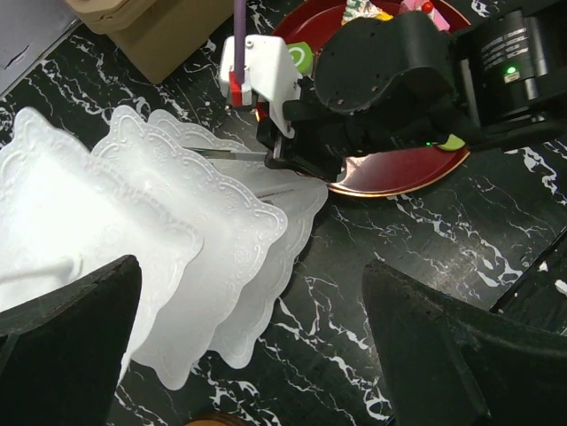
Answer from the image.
depth at the surface at [1, 35] = 53.7 cm
the surface at [448, 379] distance from the surface at [1, 35] = 70.8 cm
farther from viewpoint the surface at [387, 217] vs the surface at [448, 379] = The surface at [387, 217]
depth of the surface at [166, 360] = 32.2 cm
distance the surface at [166, 360] to the surface at [377, 33] = 29.4 cm
